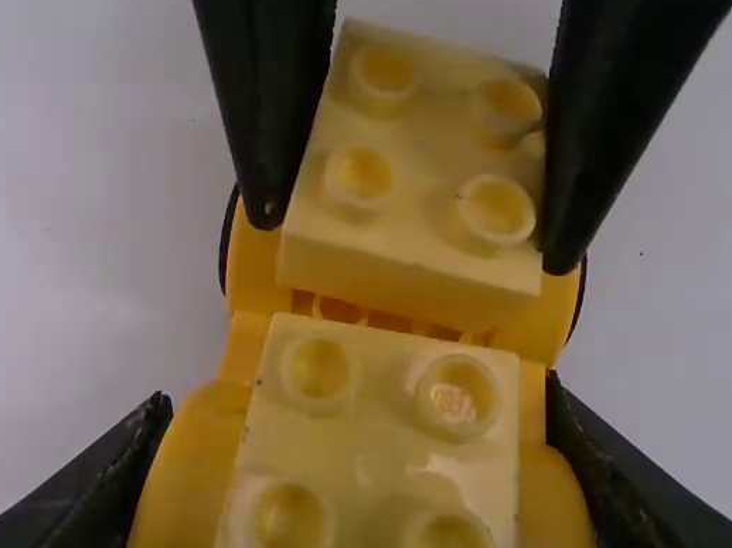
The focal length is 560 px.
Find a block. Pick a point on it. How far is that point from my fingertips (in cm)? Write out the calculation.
Where the fingertips would meet: pixel (337, 425), depth: about 9.5 cm
Block: pixel (377, 452), depth: about 6.0 cm
Ahead = object depth - fingertip depth = 6.0 - 9.5 = -3.5 cm
Right of the fingertips: about 0.4 cm
Down from the fingertips: about -1.0 cm
Total distance = sqrt(ahead^2 + right^2 + down^2) = sqrt((-3.5)^2 + 0.4^2 + (-1.0)^2) = 3.7 cm
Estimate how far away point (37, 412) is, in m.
0.101
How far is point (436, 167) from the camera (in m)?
0.072
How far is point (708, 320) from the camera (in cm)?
11.3
